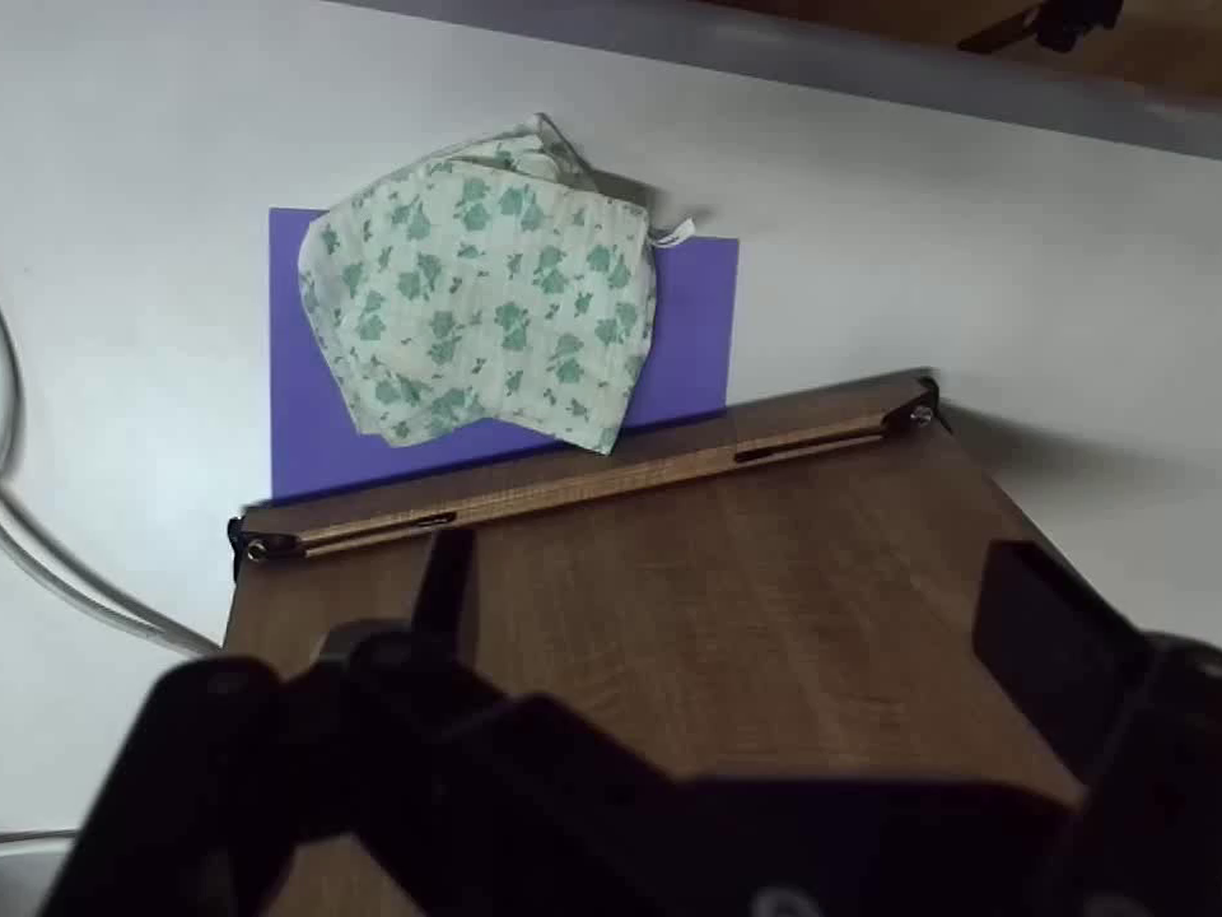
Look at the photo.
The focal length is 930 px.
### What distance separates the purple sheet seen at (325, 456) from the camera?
53.2 centimetres

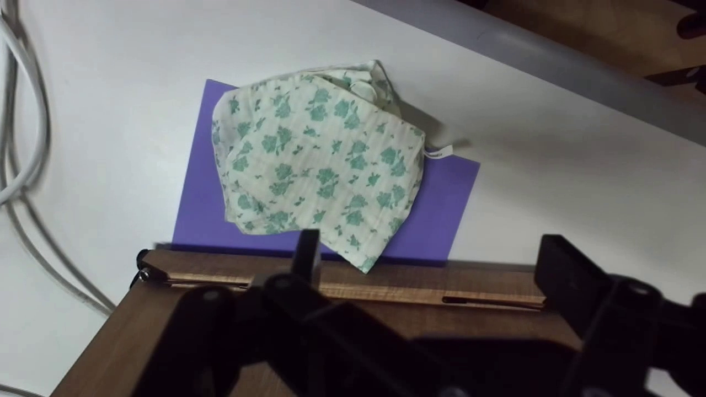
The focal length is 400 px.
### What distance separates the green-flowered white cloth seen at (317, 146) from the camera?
34.2 centimetres

